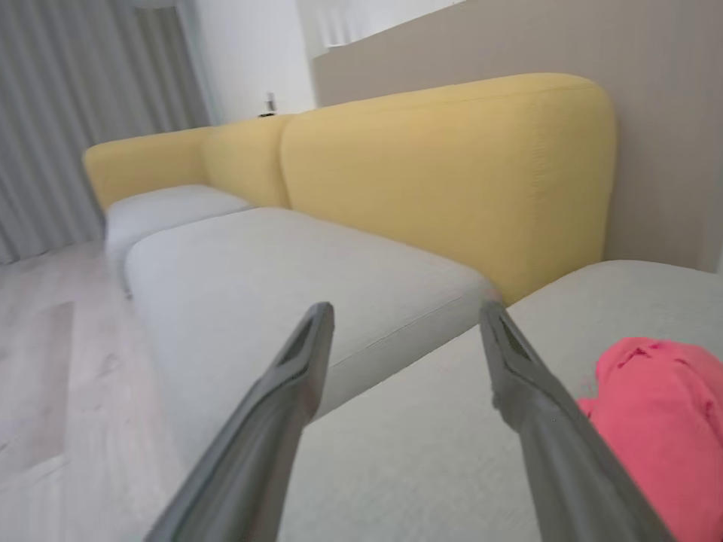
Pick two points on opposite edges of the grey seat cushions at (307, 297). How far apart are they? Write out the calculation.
Actual span ≈ 54.4 cm
Endpoints: (154, 356), (428, 252)
Span in the image = √((428 − 154)² + (356 − 252)²) = 293 px
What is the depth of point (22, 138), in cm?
235.9
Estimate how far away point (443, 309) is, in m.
0.632
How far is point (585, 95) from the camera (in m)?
0.672
